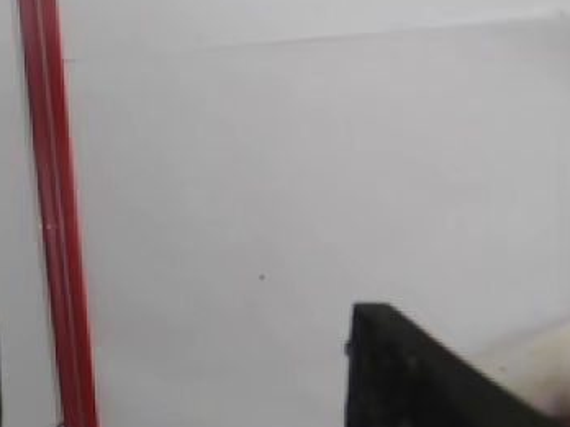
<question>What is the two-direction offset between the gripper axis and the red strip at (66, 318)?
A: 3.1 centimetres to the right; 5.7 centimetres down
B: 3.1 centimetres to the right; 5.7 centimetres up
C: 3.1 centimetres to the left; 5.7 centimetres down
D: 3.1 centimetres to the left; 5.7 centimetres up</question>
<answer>C: 3.1 centimetres to the left; 5.7 centimetres down</answer>
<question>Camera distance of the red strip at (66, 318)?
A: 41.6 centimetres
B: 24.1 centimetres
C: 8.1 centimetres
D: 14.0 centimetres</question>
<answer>B: 24.1 centimetres</answer>
